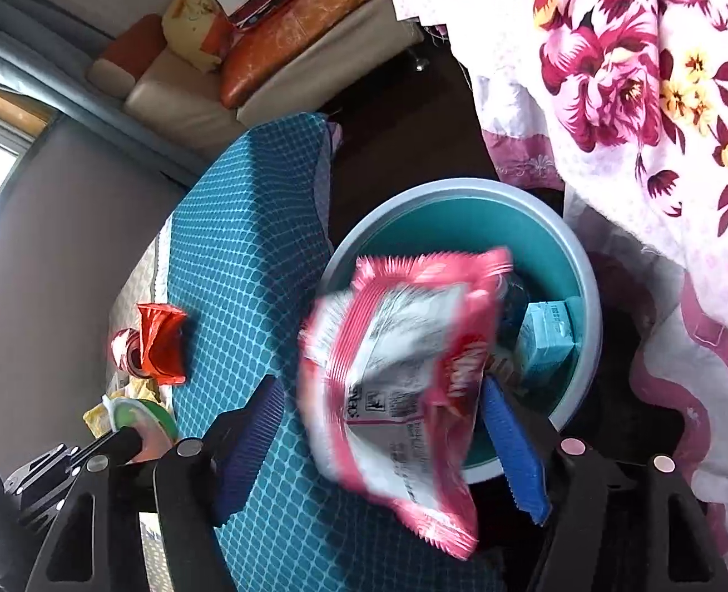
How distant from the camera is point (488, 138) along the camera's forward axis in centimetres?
39.5

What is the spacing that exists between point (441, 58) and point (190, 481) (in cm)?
131.0

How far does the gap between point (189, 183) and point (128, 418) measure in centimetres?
113.7

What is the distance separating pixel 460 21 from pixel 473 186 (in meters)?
0.208

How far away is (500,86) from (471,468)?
0.361 m

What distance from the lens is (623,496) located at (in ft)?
0.178

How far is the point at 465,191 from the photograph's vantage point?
10.17 inches

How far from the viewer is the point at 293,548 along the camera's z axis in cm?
18.8

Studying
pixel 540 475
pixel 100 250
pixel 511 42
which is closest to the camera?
pixel 540 475

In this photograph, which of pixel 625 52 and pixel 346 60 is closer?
pixel 625 52

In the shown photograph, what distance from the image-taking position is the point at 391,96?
3.463ft

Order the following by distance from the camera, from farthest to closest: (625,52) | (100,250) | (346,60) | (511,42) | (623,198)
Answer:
(346,60)
(100,250)
(511,42)
(623,198)
(625,52)

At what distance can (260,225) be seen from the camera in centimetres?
31.7

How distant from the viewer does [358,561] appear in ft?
0.571

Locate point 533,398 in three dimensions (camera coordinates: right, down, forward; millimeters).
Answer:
(199, 123, 357)

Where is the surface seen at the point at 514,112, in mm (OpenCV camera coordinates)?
(169, -210, 322)

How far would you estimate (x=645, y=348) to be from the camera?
0.260m

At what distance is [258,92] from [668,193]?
1.075 m

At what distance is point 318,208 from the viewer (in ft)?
1.526

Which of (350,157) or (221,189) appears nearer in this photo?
(221,189)

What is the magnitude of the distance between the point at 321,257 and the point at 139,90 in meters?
0.956

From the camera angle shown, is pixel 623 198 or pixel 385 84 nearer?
pixel 623 198

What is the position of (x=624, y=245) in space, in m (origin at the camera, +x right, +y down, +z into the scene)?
(0.255, -0.049, 0.262)
